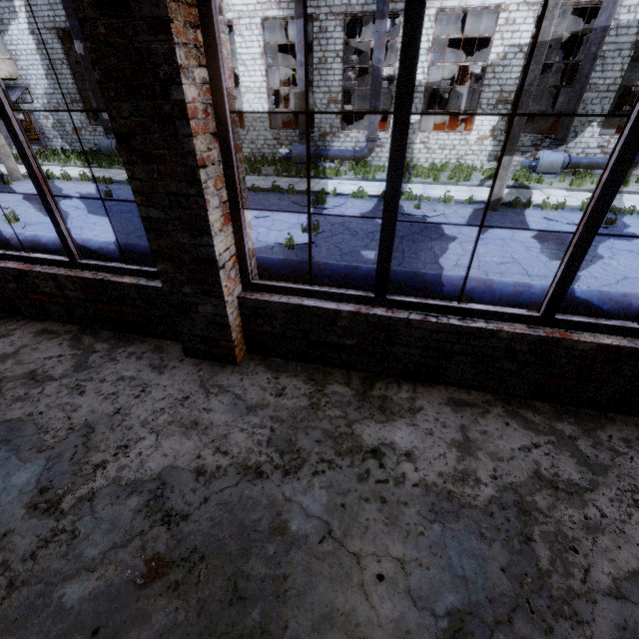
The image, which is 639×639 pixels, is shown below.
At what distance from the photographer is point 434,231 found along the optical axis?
9945 millimetres

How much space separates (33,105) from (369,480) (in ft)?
109

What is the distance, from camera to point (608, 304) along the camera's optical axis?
13.6ft

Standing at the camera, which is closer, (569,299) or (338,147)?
(569,299)

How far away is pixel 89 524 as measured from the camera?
6.62ft

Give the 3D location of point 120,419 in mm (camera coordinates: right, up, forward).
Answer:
(-1667, -840, 2674)

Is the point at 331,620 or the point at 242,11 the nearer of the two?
the point at 331,620

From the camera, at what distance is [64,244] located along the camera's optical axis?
3.27 m

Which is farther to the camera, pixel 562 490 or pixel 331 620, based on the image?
pixel 562 490

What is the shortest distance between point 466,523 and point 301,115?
67.6 feet

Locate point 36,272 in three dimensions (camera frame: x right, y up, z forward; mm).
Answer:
(-3033, 508, 3424)

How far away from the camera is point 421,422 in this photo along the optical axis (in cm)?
265

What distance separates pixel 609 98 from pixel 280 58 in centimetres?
2917

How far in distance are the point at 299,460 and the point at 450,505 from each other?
1067mm

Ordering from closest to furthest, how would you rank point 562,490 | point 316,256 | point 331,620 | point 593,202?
point 331,620 → point 593,202 → point 562,490 → point 316,256

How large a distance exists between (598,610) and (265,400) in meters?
2.41

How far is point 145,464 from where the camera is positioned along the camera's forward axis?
2.35 metres

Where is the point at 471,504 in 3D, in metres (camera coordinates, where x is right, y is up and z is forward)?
(1.01, -1.23, 2.12)

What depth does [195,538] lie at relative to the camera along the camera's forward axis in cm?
195

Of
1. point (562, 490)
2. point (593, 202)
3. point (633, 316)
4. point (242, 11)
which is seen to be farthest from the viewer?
point (242, 11)

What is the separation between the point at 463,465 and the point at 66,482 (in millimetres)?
2830

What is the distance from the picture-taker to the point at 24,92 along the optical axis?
22.3 metres

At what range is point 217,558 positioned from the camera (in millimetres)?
1868
